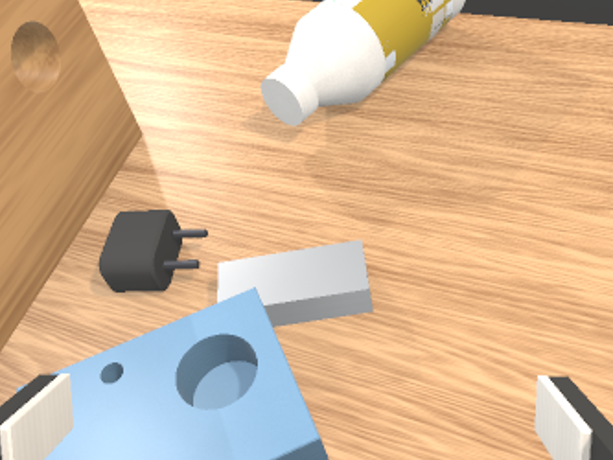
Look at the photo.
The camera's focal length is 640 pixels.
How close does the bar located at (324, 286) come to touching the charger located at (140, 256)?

12 millimetres

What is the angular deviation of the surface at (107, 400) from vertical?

90°

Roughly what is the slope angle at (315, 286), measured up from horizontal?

1°

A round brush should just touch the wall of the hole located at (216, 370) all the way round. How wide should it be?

29 millimetres

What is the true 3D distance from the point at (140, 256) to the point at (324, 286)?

86 millimetres

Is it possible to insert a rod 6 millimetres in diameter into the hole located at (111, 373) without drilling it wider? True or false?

true

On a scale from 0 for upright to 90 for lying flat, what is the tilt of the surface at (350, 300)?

2°

